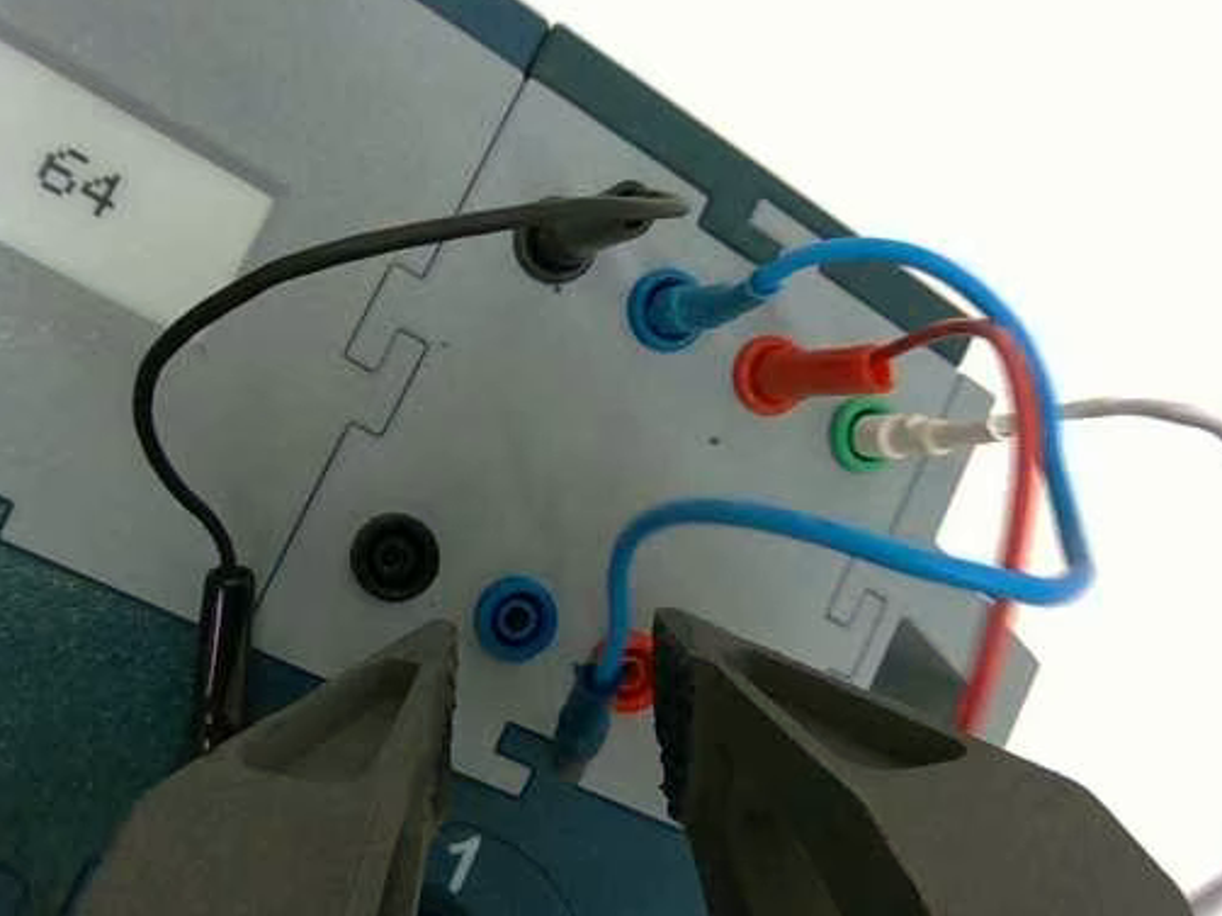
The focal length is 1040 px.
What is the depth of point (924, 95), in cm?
27.4
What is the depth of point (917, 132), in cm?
27.4
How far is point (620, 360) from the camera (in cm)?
17.4
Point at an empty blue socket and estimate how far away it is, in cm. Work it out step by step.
Location: (516, 608)
Endpoints: (516, 574), (516, 662)
Apparent size = 662 - 574 = 88 px
Actual size ~ 1.5 cm
Distance = focal length * actual size / apparent size = 1040 * 1.5 / 88 = 17.7 cm
